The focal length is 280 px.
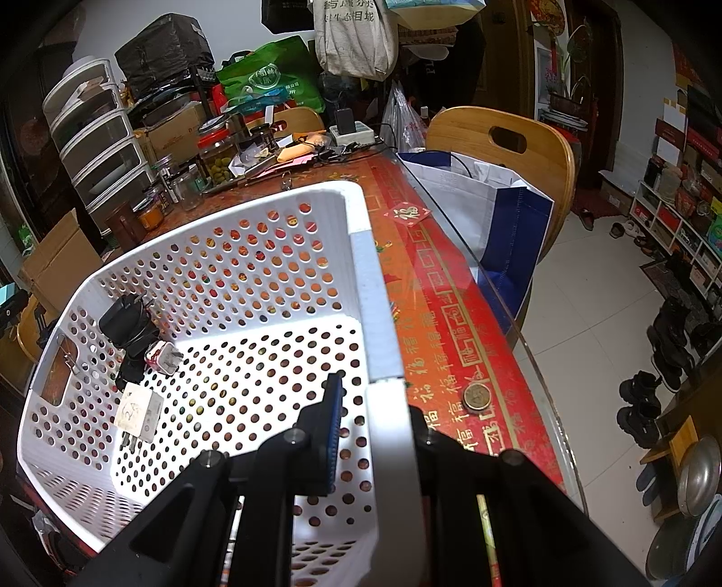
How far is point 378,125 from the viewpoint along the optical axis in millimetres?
776

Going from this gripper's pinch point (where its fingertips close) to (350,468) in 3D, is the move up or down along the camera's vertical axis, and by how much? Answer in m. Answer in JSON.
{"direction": "down", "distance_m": 0.067}

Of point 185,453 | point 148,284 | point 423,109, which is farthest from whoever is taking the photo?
point 423,109

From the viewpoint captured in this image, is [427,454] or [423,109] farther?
[423,109]

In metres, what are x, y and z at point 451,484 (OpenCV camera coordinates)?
(0.024, 0.044, 0.057)

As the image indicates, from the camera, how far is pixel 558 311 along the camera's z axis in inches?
42.74

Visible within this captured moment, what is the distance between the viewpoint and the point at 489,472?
0.211 ft

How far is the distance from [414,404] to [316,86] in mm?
1215

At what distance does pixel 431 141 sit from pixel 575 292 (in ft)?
3.828

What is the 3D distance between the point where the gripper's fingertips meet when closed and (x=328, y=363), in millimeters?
91

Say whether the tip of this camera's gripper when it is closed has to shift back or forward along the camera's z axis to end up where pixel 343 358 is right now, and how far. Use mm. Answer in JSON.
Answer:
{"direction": "forward", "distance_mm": 90}

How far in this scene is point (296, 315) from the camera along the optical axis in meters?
0.244

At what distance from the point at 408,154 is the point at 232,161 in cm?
42.7

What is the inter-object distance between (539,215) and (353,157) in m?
0.408

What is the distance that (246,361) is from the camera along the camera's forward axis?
231 millimetres

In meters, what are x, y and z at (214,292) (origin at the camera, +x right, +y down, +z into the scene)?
(-0.127, -0.016, 0.222)

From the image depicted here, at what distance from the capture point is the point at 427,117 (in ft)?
2.241

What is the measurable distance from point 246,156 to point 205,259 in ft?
1.772

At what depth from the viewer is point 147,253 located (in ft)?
0.609

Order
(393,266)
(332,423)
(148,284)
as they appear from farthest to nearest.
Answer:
(393,266) → (148,284) → (332,423)

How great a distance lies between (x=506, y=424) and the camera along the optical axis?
16.9 cm

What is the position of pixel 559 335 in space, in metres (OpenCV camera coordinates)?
(0.913, 0.116, 1.005)

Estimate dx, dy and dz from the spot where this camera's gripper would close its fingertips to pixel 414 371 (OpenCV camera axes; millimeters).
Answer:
(44, 12, 83)

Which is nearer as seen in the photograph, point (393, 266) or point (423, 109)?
point (393, 266)

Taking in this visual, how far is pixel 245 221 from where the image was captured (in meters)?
0.184

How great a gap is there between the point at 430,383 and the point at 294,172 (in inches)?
21.38

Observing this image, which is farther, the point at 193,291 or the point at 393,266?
the point at 393,266
